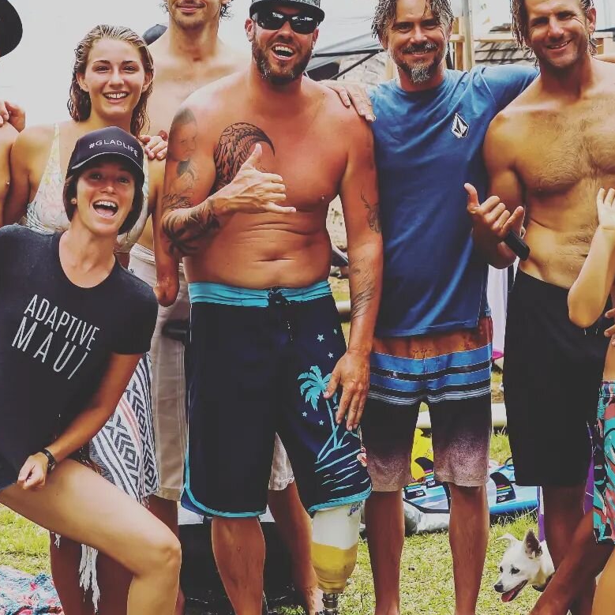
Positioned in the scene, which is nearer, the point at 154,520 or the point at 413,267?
the point at 154,520

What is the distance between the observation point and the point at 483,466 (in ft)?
16.0

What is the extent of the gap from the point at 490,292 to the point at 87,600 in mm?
5073

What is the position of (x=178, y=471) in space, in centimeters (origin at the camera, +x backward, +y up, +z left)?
(-507, -59, 46)

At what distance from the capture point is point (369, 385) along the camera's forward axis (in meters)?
4.87

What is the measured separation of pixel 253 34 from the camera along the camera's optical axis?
4.65m

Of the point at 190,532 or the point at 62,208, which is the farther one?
the point at 190,532

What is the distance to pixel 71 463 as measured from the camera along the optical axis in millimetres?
4027

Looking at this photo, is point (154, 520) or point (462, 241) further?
point (462, 241)

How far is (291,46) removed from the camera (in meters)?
4.61

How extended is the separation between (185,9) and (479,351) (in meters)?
1.63

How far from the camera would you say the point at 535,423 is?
4.65 metres

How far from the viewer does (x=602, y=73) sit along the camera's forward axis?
4701 millimetres

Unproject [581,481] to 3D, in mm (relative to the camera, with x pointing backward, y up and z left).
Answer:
(-4716, -580, -914)

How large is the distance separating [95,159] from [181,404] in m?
1.34

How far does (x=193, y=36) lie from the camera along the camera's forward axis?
5122mm

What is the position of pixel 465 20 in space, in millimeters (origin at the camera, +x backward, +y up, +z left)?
(-14984, 3097, -1709)

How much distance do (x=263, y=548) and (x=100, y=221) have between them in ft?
4.59

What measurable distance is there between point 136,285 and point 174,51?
1432 millimetres

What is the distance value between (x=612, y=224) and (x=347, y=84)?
1.22 metres

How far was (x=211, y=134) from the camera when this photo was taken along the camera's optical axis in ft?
15.3
